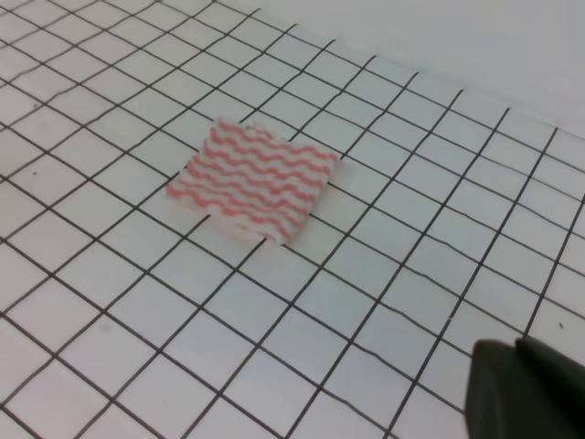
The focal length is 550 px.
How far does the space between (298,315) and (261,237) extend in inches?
2.76

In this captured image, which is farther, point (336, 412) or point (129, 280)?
point (129, 280)

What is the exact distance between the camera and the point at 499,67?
524 mm

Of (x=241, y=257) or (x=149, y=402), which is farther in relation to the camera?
(x=241, y=257)

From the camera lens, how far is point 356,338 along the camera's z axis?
1.206 feet

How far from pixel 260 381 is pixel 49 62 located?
367mm

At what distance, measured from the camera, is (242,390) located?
0.337 m

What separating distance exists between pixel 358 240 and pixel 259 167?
102 mm

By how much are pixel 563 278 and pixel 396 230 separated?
0.127 meters

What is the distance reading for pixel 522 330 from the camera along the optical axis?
1.265 ft

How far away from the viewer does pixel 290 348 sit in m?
0.357

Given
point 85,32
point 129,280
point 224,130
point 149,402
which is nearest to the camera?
point 149,402

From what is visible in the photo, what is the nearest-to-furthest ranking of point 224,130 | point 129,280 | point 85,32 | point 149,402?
point 149,402
point 129,280
point 224,130
point 85,32

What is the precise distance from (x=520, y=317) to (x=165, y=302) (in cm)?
24.6

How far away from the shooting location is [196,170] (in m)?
0.444

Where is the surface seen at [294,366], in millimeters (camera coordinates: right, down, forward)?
(8, 82, 350)

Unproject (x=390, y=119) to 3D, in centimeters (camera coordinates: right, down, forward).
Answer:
(10.1, -10.8, 51.9)

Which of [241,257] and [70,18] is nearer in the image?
[241,257]

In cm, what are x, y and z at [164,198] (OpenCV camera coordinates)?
(-9.1, -2.9, 42.8)

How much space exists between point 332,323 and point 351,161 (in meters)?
0.164

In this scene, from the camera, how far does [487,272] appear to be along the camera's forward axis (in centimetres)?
41.6

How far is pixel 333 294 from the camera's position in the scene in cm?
38.7

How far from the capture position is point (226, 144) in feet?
1.536
